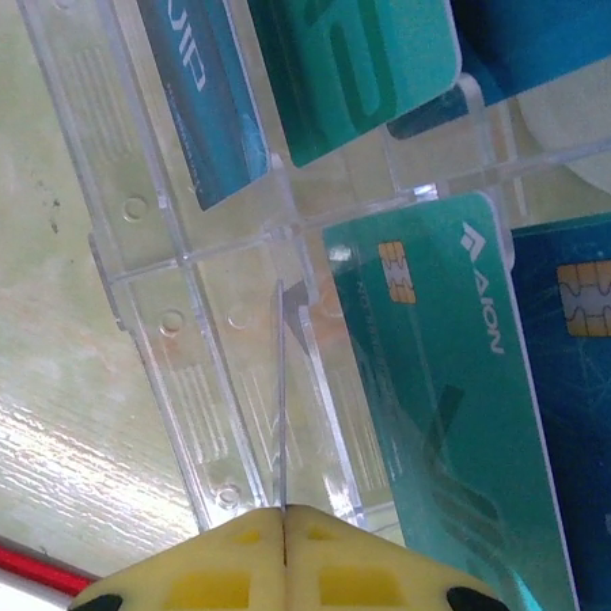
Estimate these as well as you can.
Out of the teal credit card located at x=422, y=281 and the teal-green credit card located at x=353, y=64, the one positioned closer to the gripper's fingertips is the teal credit card.
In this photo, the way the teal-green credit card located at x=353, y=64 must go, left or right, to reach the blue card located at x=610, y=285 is right.
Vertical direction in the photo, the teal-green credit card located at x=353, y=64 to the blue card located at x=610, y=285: down.
